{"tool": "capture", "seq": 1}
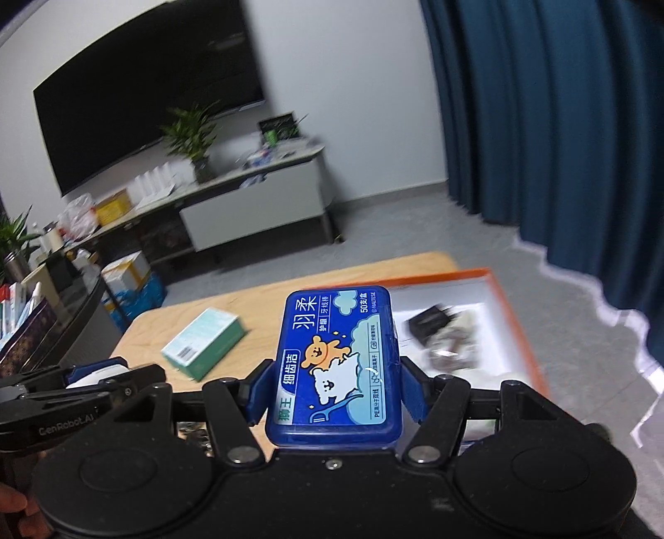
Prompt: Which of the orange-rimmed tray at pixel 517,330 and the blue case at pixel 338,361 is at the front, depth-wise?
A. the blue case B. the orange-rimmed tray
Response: A. the blue case

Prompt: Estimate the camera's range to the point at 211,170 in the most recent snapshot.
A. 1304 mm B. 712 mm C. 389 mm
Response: A. 1304 mm

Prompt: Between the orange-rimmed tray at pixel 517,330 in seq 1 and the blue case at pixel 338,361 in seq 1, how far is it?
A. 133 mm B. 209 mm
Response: B. 209 mm

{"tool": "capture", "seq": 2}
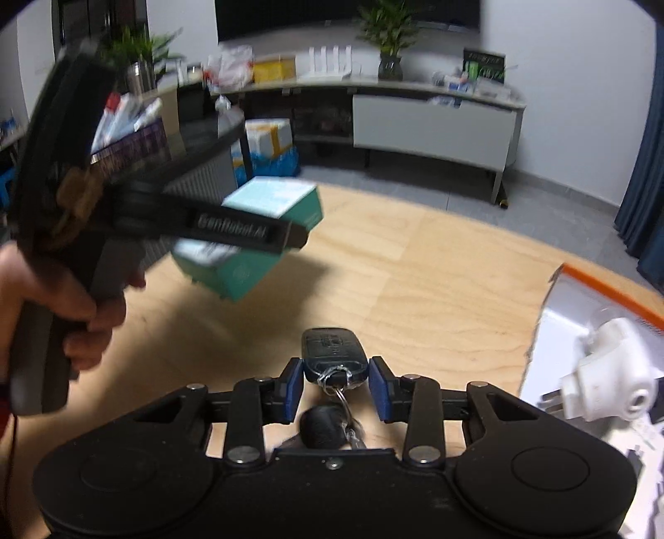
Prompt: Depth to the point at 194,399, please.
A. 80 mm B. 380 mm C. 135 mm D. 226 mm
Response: A. 80 mm

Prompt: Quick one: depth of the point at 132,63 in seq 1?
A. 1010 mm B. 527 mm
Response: A. 1010 mm

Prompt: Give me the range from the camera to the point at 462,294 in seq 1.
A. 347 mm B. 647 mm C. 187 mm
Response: A. 347 mm

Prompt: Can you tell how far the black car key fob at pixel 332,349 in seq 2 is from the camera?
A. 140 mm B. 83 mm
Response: A. 140 mm

